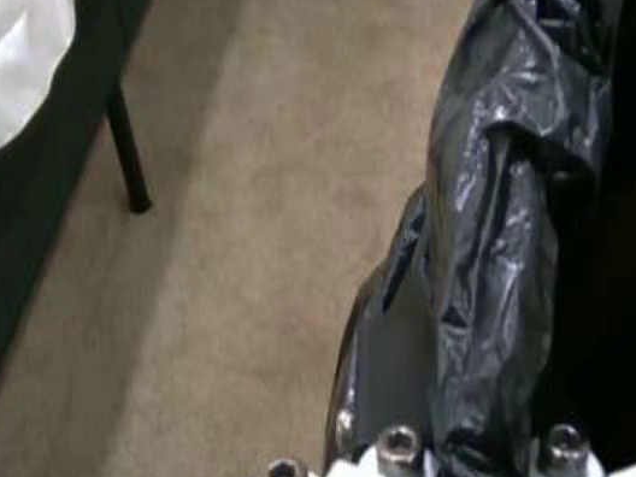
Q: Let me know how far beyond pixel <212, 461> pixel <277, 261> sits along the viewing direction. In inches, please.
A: 5.8 in.
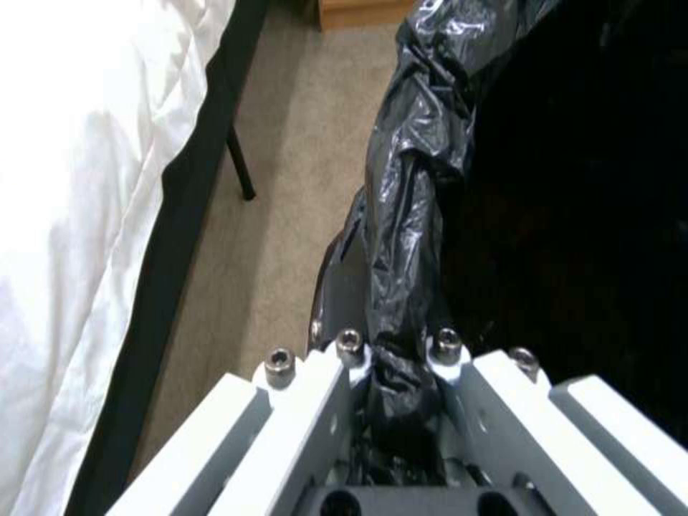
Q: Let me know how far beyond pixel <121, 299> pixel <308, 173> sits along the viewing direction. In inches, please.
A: 21.2 in.
